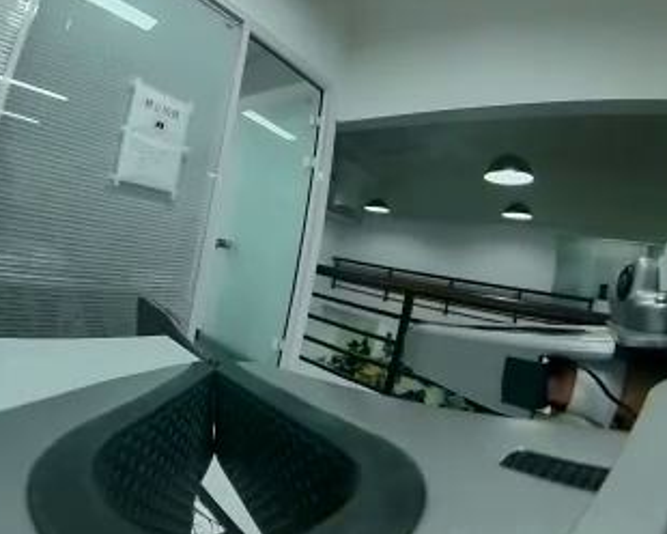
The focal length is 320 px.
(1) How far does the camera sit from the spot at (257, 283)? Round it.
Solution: In this image, the depth of the spot at (257, 283) is roughly 108in.
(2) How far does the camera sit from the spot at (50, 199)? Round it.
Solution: In this image, the depth of the spot at (50, 199) is roughly 37in.
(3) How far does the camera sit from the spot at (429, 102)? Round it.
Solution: In this image, the depth of the spot at (429, 102) is roughly 93in.
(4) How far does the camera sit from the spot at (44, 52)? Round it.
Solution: In this image, the depth of the spot at (44, 52) is roughly 30in.
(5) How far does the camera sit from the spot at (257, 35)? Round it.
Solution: In this image, the depth of the spot at (257, 35) is roughly 70in.
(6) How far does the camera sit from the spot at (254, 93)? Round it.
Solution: In this image, the depth of the spot at (254, 93) is roughly 80in.
